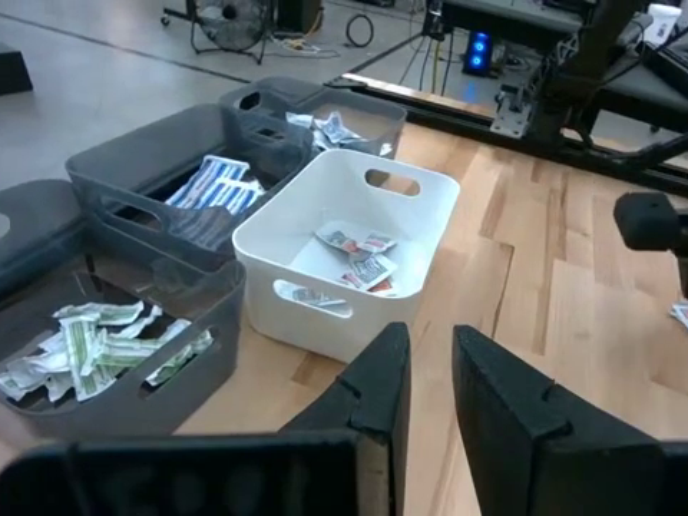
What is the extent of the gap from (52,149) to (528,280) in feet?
7.130

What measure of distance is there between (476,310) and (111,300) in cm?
27.4

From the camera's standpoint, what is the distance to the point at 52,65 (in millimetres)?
2666

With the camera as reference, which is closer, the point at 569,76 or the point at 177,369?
the point at 177,369

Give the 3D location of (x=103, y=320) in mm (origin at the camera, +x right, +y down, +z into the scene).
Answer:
(-161, 42, 330)

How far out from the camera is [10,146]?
6.671ft

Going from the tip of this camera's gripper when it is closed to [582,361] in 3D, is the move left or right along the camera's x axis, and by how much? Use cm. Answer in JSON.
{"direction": "right", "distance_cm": 15.5}

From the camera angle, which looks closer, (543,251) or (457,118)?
(543,251)

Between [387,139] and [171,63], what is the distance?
8.939ft

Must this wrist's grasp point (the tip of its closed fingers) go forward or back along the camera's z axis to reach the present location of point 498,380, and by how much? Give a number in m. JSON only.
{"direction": "back", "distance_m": 0.034}

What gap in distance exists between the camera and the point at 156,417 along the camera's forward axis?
0.864 feet

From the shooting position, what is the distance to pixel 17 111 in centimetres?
225.7

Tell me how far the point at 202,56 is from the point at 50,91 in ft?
2.730

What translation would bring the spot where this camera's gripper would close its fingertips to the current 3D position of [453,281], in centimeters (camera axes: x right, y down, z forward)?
(7.2, 0.0, 28.0)

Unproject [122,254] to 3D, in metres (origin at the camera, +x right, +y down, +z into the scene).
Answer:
(-0.167, -0.003, 0.371)

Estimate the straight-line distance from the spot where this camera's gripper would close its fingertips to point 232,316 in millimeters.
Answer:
190

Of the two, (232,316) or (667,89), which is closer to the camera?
(232,316)

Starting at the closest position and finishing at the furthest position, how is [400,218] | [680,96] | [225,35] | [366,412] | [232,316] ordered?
[366,412]
[232,316]
[400,218]
[680,96]
[225,35]

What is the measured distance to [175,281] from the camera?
13.60 inches

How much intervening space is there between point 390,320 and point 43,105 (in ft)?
8.530

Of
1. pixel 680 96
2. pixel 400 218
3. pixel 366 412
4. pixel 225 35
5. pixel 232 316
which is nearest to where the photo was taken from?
pixel 366 412

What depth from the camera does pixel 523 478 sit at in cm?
6.2

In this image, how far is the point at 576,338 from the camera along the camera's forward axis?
341 mm

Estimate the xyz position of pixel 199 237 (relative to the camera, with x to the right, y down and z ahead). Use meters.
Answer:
(-0.100, -0.015, 0.338)

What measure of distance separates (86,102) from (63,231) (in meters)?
2.355

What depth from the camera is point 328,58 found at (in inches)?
115.91

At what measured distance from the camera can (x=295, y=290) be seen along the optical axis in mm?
301
